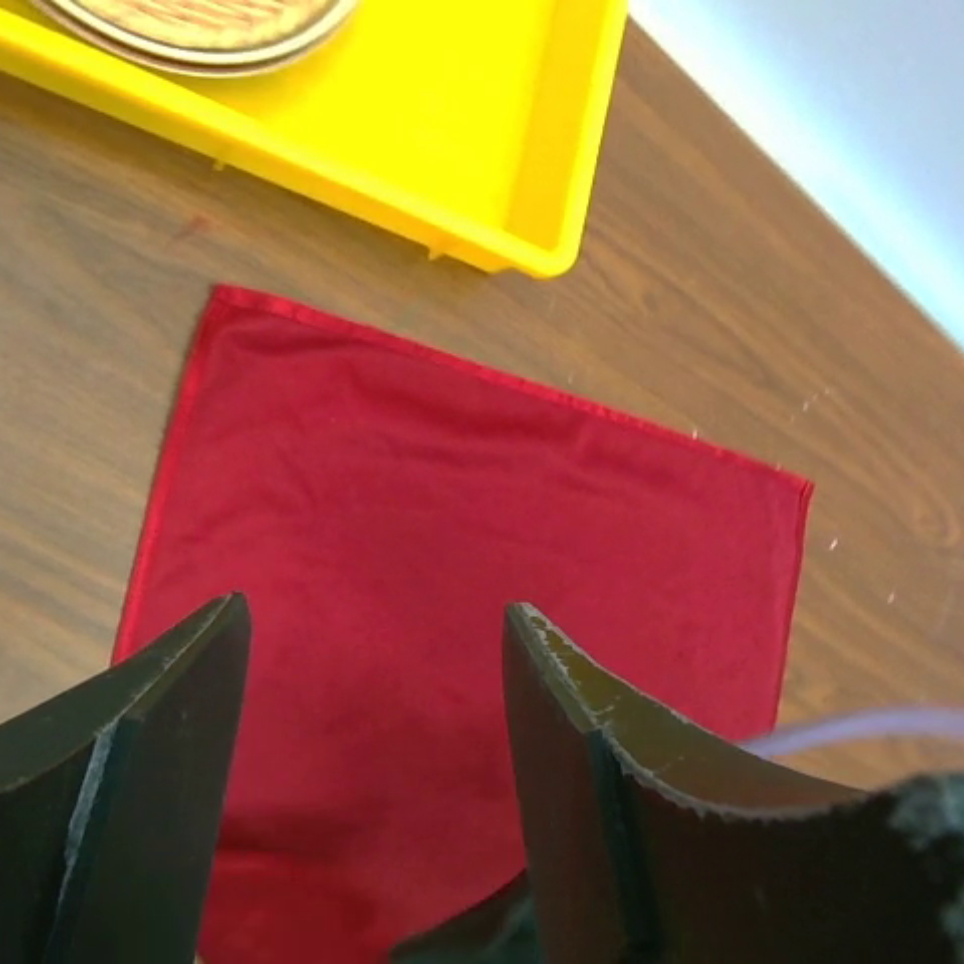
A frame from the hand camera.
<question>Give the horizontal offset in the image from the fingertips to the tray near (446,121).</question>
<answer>2.8 cm to the right</answer>
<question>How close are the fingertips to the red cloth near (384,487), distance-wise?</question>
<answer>29.6 cm</answer>
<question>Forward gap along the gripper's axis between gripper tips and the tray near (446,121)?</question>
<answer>38.3 cm</answer>
